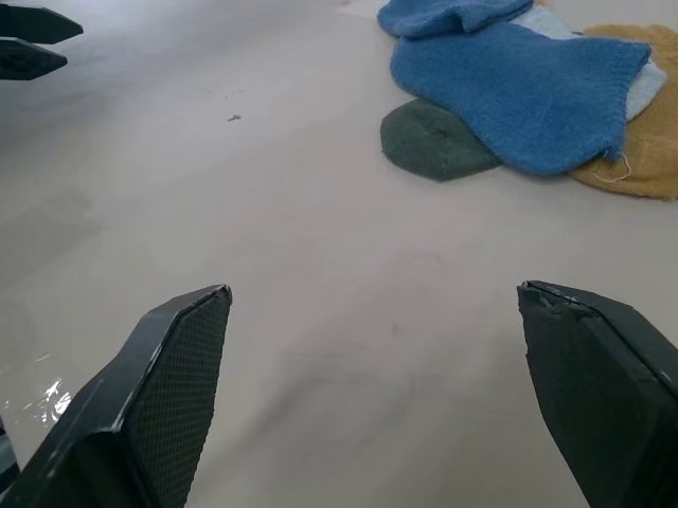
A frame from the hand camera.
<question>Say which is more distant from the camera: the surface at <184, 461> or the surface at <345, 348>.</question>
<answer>surface at <345, 348></answer>
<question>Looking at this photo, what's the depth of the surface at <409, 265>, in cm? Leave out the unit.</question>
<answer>16.8</answer>
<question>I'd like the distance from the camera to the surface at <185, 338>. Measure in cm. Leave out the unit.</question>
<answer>7.4</answer>
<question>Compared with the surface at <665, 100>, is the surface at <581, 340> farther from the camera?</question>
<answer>no</answer>
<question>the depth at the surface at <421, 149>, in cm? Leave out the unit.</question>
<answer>21.0</answer>
